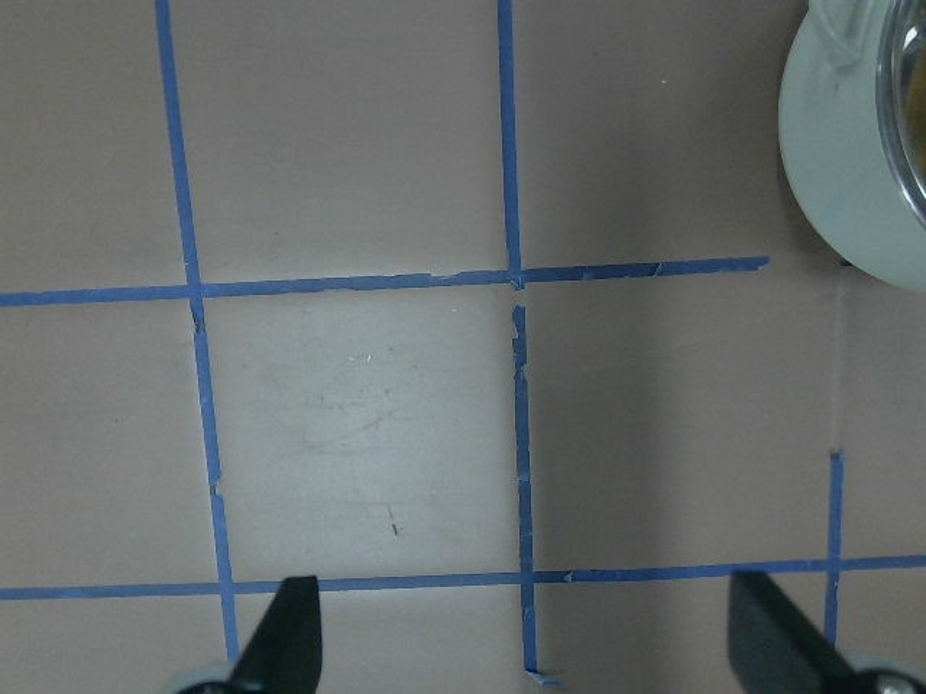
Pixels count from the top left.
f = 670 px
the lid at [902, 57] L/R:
Right
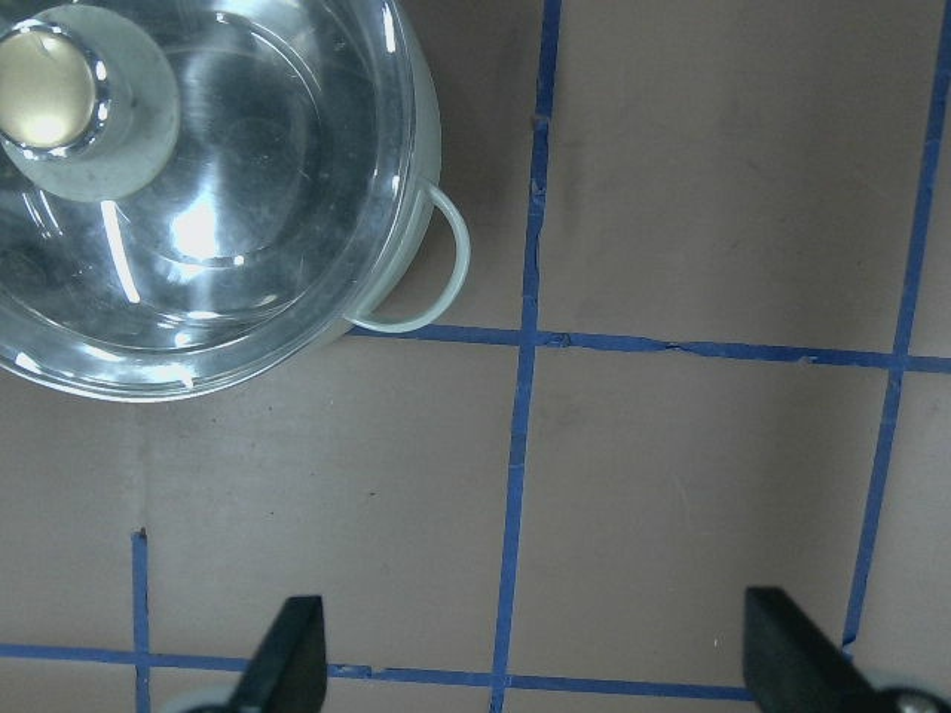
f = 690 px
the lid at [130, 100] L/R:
Left
